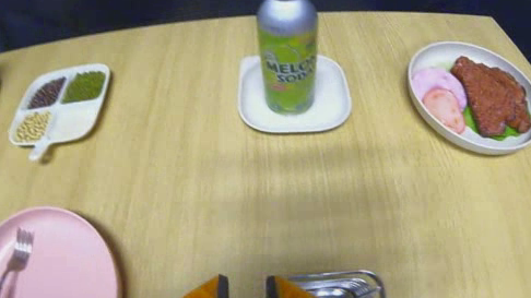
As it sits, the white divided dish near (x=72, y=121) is 22 millimeters tall.
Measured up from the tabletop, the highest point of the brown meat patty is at 44 millimeters.
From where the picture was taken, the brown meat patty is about 369 millimeters away.
